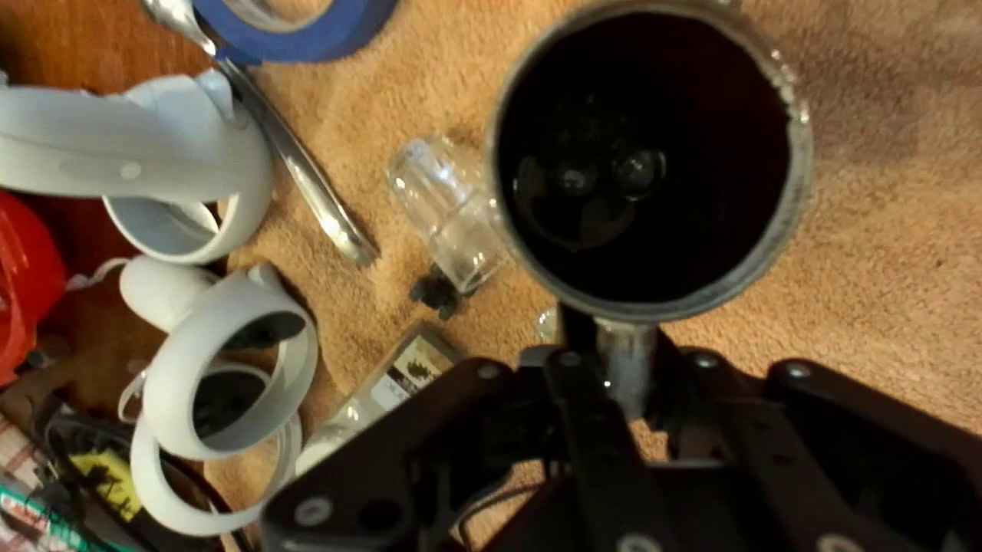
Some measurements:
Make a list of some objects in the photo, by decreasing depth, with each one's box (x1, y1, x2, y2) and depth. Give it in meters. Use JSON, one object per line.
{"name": "red plastic object", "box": [0, 192, 66, 385], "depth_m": 0.336}
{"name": "small black plastic part", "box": [409, 264, 476, 320], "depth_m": 0.291}
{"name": "metal spoon", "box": [140, 0, 378, 267], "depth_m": 0.290}
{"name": "clear plastic container", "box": [296, 323, 462, 474], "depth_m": 0.287}
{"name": "blue tape roll", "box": [193, 0, 396, 64], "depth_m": 0.253}
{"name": "clear plastic container", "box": [387, 136, 509, 294], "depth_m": 0.250}

